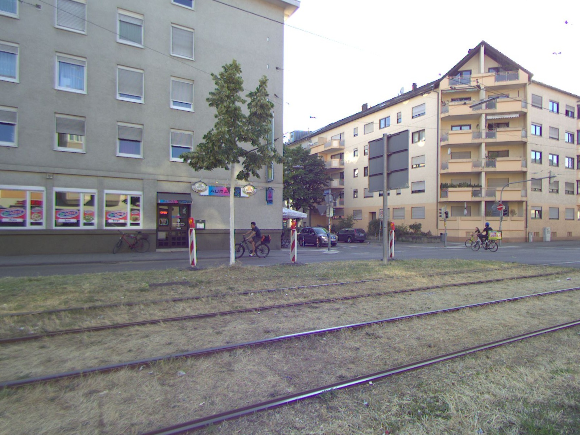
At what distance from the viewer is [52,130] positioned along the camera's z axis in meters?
17.1

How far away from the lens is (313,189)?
1893 inches

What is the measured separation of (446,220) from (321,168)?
61.1 feet

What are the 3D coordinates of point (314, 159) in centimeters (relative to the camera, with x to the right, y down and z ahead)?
(334, -746, 4791)

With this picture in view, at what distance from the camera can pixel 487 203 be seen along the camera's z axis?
34112 millimetres

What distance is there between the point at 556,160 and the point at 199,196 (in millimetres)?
38576

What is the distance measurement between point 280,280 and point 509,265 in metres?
8.06

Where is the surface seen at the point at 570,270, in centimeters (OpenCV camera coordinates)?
(857, 156, 1037)

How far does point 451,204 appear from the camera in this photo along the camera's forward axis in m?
36.9

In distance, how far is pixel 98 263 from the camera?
13.5 metres

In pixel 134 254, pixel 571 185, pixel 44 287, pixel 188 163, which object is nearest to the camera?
pixel 44 287

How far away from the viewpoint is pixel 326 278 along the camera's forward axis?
8.67 meters

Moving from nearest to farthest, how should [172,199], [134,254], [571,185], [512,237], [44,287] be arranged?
[44,287], [134,254], [172,199], [512,237], [571,185]

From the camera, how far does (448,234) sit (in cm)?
3557

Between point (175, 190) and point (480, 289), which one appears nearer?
point (480, 289)

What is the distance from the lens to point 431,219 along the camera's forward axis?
37549mm

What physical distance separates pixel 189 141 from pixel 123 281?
13218 mm

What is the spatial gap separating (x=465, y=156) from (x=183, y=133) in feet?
89.8

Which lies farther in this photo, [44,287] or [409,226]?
[409,226]

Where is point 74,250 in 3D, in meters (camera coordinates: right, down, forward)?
(-10.12, 1.51, 17.49)

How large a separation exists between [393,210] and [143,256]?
108 ft

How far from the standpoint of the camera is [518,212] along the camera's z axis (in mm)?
34616

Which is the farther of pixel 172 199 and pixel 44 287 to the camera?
pixel 172 199
